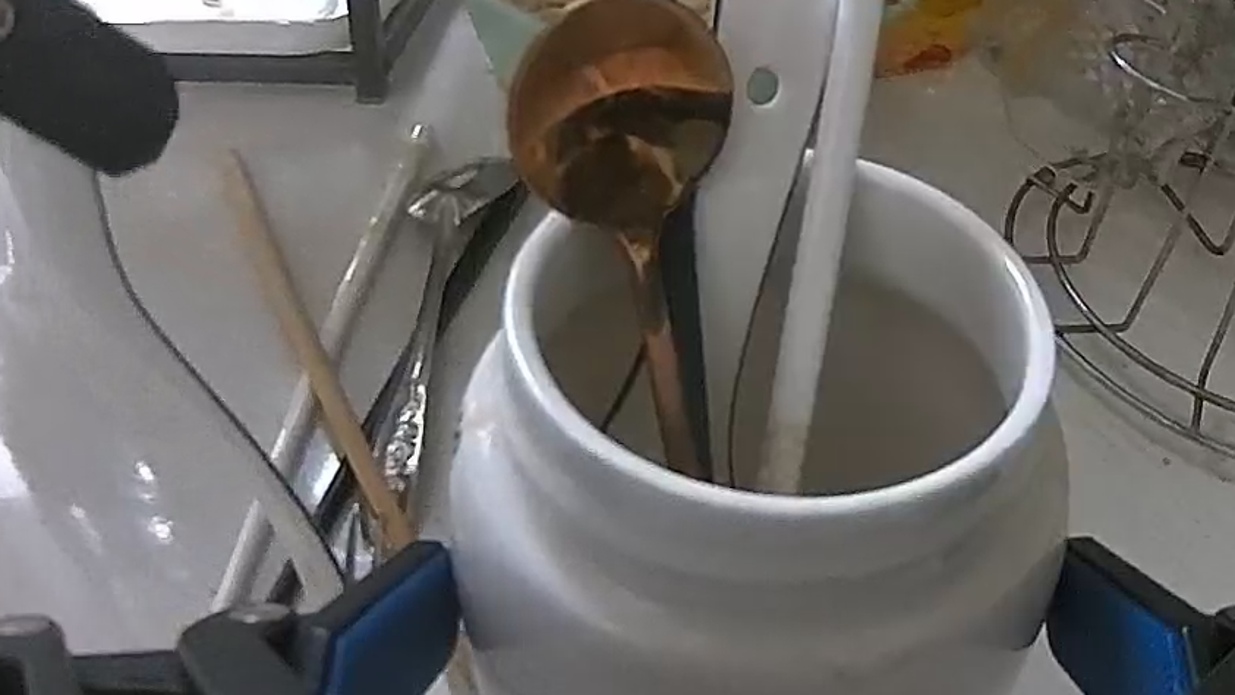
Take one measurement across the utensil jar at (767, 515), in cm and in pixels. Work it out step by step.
Physical size ≈ 6.8 cm
Endpoints: (453, 542), (1067, 491)
Apparent size = sqrt((1067 - 453)^2 + (542 - 491)^2) = 616 px
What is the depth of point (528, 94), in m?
0.118
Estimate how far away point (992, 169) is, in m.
0.391
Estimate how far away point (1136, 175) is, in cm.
37.7
